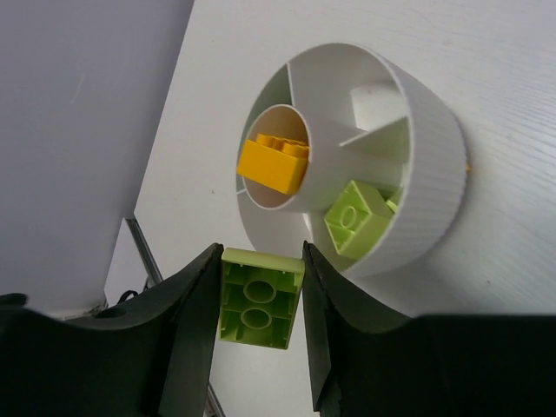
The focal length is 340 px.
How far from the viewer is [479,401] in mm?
29

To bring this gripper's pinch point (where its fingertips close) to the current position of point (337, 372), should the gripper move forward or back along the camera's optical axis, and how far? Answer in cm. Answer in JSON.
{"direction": "back", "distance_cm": 9.0}

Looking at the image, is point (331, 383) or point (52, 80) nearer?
point (331, 383)

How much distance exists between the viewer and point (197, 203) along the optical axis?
51.4cm

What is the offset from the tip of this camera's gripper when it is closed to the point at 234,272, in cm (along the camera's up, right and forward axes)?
(-0.7, -1.2, -1.1)

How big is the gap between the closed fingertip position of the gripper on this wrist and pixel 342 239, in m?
0.06

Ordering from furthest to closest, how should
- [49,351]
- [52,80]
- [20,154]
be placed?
[20,154], [52,80], [49,351]

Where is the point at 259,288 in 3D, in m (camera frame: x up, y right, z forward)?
(-0.031, -0.008, 0.143)

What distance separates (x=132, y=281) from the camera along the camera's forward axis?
2.225 ft

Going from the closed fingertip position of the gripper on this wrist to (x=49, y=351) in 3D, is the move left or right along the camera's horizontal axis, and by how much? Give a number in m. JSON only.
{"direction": "left", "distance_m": 0.020}

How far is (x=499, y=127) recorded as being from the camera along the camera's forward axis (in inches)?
8.50

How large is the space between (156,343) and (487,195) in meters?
0.23

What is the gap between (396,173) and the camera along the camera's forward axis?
23.0 cm

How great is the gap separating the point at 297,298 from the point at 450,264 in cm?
14.8

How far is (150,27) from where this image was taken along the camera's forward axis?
578 millimetres

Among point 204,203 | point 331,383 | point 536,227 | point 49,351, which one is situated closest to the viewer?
point 49,351

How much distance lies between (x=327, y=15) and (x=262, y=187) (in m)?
0.22

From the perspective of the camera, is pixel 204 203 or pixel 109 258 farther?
pixel 109 258

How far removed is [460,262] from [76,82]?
2.063ft

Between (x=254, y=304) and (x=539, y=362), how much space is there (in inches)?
4.62

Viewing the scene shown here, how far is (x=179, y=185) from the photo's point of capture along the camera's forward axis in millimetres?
563

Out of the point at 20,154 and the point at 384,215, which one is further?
the point at 20,154

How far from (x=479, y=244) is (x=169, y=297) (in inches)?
8.25

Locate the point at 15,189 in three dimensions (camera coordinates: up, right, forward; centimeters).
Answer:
(4.4, -47.9, 61.3)

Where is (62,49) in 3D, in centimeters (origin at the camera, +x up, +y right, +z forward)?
(26.2, -34.2, 53.4)

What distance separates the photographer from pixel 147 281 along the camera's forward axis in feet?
2.10

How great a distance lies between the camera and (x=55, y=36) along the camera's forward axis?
520 mm
